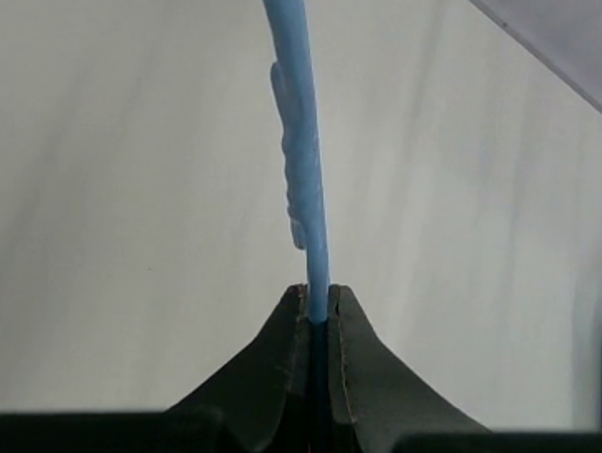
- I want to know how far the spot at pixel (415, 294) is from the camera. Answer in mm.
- 543 millimeters, roughly.
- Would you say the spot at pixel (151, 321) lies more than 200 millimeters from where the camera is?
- yes
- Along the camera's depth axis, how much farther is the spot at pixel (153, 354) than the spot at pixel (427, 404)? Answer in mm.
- Depth difference is 326 millimeters.
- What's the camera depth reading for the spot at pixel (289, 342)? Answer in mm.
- 105 millimeters.
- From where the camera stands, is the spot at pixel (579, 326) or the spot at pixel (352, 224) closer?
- The spot at pixel (352, 224) is closest.
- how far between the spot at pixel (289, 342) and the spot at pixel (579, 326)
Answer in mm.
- Around 634 millimeters, point to point.
